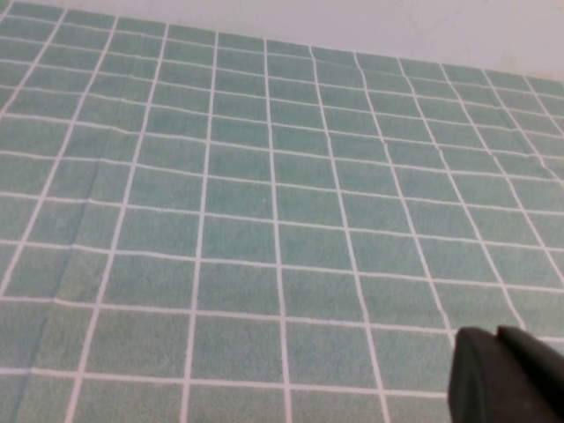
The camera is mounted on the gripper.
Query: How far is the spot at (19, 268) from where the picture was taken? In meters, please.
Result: roughly 0.277 m
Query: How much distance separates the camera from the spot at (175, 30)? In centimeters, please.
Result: roughly 51.0 cm
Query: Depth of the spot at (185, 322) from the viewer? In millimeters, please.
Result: roughly 271 mm
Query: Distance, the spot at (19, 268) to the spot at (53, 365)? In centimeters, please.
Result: roughly 6.2 cm
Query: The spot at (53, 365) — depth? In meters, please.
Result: roughly 0.242 m
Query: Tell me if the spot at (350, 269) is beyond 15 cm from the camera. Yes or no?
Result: yes
